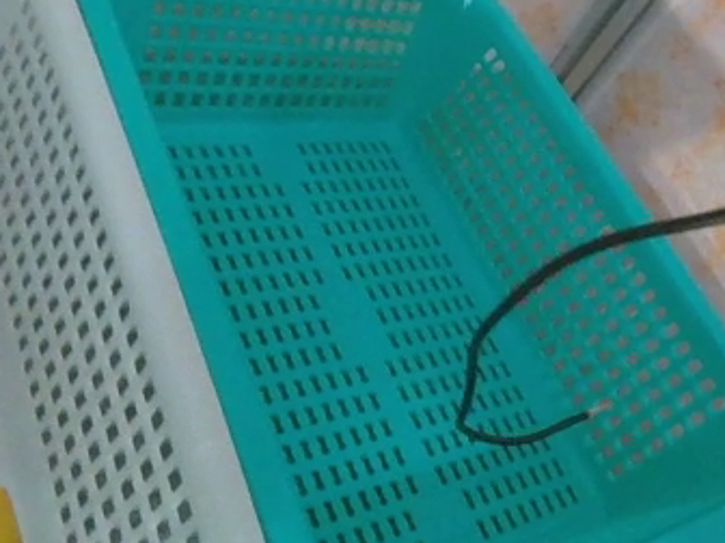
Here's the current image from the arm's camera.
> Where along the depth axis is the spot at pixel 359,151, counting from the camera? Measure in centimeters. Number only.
53.4
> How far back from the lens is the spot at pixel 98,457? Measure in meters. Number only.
0.306
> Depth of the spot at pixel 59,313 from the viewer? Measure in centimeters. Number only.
33.2
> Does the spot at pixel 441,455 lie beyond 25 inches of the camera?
nope
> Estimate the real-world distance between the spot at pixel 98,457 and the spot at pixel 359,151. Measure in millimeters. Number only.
282
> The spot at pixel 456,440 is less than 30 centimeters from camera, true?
nope
